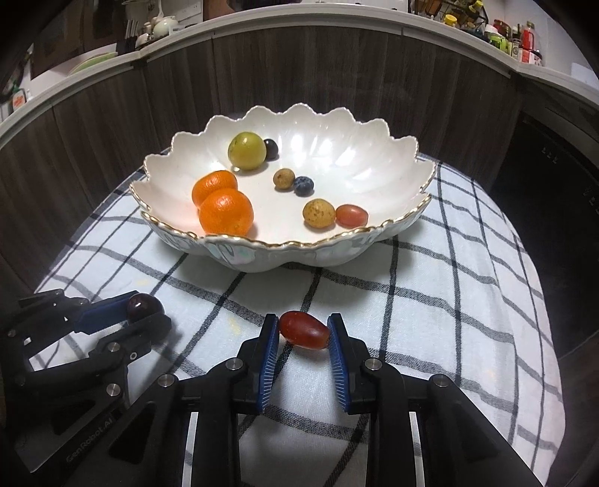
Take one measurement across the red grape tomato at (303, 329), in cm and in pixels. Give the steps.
Real size ≈ 1.9 cm
Endpoints: (299, 347), (308, 313)
Apparent size = √((308 - 299)² + (347 - 313)²) = 35 px
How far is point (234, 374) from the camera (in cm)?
7.2
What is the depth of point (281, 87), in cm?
57.3
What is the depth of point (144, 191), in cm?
15.7
